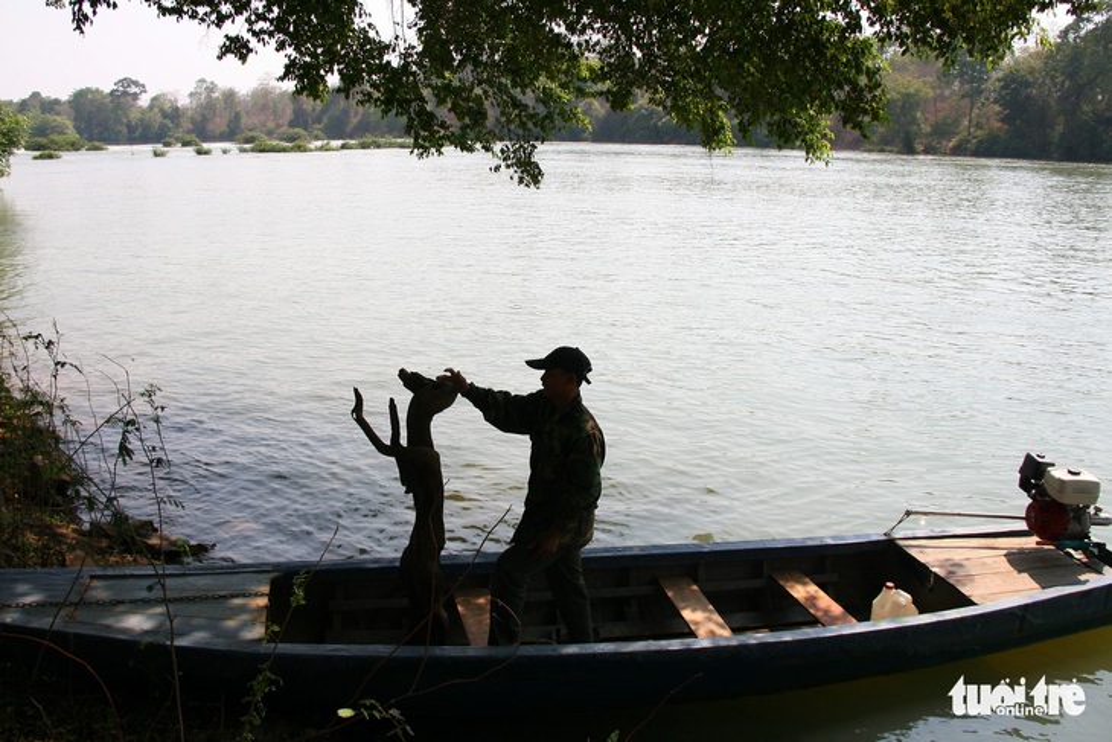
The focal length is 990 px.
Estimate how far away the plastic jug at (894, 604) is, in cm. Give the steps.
Edges: (870, 609), (918, 610)
True size ≈ 32.3 cm
Apparent size = √((918 - 870)² + (610 - 609)²) = 48 px
Depth = focal length × true size / apparent size = 990 × 32.3 / 48 = 666.2 cm
